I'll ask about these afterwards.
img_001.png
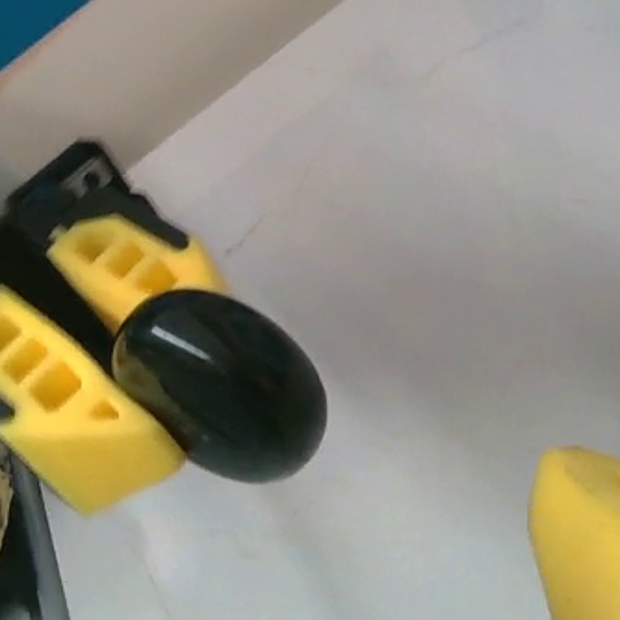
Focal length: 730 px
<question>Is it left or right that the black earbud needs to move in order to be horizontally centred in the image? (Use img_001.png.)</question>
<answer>Right.</answer>
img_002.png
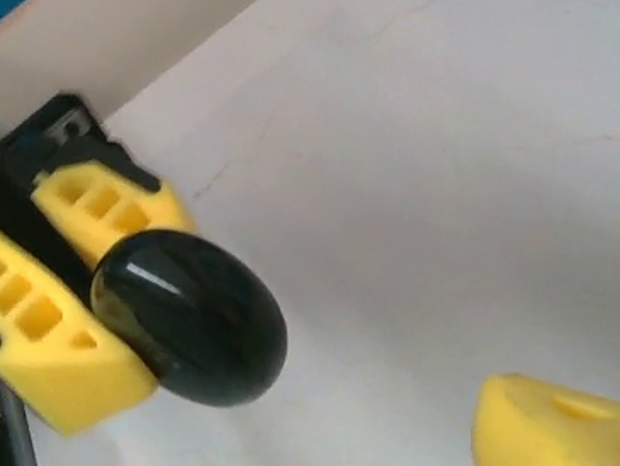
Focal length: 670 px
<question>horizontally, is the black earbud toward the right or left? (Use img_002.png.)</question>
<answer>Left.</answer>
